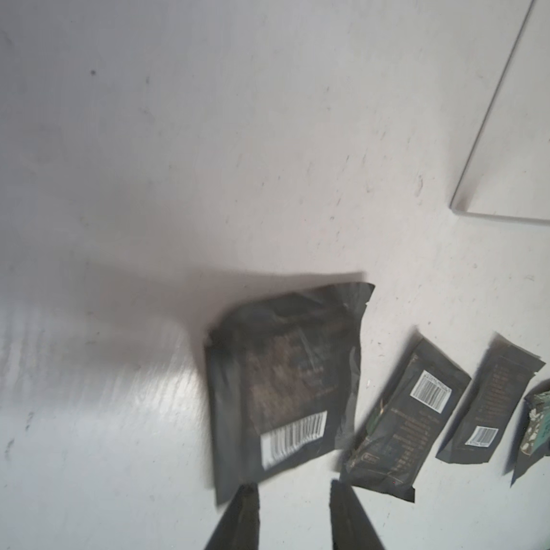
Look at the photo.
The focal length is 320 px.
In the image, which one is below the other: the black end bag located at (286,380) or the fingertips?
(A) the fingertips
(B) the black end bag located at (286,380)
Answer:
A
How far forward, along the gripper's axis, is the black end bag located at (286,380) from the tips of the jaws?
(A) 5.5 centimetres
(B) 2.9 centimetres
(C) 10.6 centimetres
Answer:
A
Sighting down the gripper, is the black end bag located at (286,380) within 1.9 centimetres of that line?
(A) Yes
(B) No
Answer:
A
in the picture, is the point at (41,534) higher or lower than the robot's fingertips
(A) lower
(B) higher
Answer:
A
